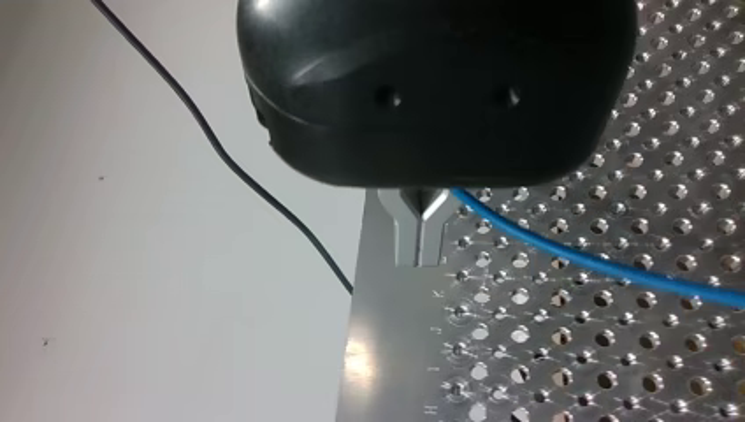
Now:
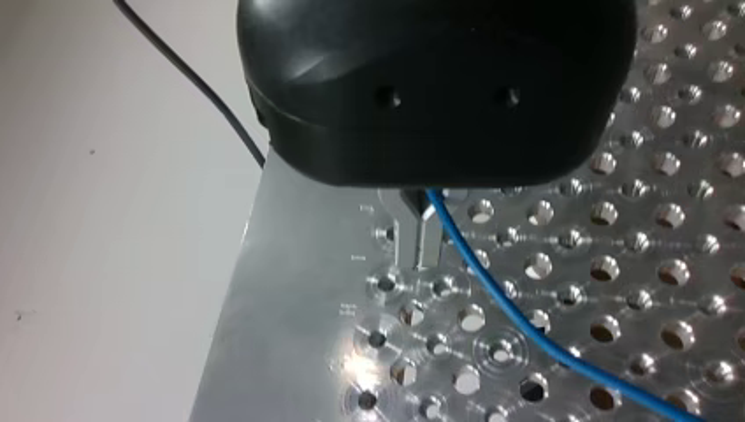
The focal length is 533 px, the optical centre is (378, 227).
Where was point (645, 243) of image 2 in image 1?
[634, 360]
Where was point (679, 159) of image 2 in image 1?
[655, 296]
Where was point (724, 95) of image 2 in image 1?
[685, 246]
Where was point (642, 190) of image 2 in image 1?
[631, 319]
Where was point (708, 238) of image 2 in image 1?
[676, 356]
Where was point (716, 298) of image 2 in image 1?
[681, 399]
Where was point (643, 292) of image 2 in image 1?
[634, 396]
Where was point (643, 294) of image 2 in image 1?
[635, 397]
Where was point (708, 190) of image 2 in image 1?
[675, 320]
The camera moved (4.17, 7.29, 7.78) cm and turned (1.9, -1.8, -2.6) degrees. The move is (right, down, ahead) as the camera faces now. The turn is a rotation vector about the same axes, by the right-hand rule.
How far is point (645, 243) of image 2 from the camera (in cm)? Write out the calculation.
Same point in image 1: (634, 360)
Lens distortion: small
Corrected for the turn = (634, 360) rotated by (-1.9, 1.8, 2.6) degrees = (651, 393)
Disparity in y = 393 − 243 = 150 px
Pixels from centre = 393 − 227 = 166 px
Depth = (focal length × move down − pixels from centre × move ahead) ÷ disparity = (533 × 7.29 − 166 × 7.78) ÷ 150 = (3885.57 − 1291.48) ÷ 150 = 2594.09 ÷ 150 = 17.3 cm
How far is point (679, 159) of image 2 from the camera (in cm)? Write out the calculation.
Same point in image 1: (655, 296)
Lens distortion: small
Corrected for the turn = (655, 296) rotated by (-1.9, 1.8, 2.6) degrees = (674, 329)
Disparity in y = 329 − 159 = 170 px
Pixels from centre = 329 − 227 = 102 px
Depth = (focal length × move down − pixels from centre × move ahead) ÷ disparity = (533 × 7.29 − 102 × 7.78) ÷ 170 = (3885.57 − 793.56) ÷ 170 = 3092.01 ÷ 170 = 18.2 cm
